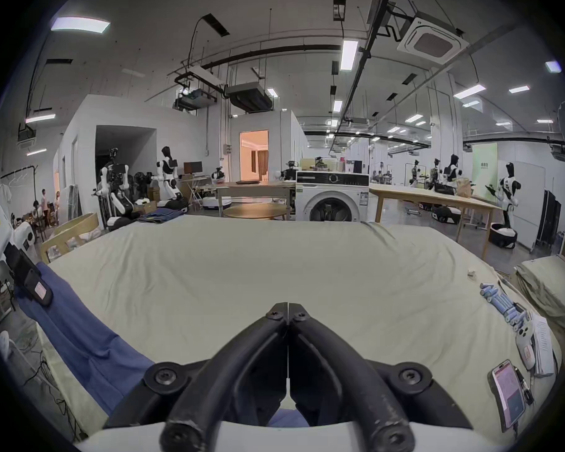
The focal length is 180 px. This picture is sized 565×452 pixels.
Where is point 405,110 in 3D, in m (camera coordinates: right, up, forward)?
(5.825, 5.547, 5.855)

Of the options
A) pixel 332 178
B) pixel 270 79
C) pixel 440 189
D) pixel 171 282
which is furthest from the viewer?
pixel 270 79

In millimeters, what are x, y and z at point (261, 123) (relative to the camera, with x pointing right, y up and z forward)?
(-779, 3755, 5789)

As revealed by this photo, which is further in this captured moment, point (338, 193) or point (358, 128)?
point (358, 128)

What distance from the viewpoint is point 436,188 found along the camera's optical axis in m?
1.52

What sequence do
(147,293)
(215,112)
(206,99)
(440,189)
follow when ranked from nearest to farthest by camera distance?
(147,293) < (440,189) < (206,99) < (215,112)

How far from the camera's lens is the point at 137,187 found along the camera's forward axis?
3532mm

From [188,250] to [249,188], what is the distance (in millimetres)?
1049

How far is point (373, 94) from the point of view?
6666mm

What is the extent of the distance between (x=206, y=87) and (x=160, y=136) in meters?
2.41

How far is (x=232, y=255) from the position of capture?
0.59m

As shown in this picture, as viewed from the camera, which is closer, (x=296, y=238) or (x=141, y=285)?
(x=141, y=285)

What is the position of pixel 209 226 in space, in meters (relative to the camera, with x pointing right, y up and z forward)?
(-0.405, 0.000, 0.930)

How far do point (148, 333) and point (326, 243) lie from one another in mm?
641

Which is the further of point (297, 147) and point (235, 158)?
point (297, 147)

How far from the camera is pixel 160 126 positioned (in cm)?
378.4

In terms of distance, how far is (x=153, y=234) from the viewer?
0.77 metres

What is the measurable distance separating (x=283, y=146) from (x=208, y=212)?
3.79 metres

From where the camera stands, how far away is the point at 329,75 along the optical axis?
219.29 inches

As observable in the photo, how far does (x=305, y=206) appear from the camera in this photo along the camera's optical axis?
141.9 cm

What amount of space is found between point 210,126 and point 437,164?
7.44 meters

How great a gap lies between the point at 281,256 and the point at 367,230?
1.586 ft

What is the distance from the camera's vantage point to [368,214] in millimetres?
1379
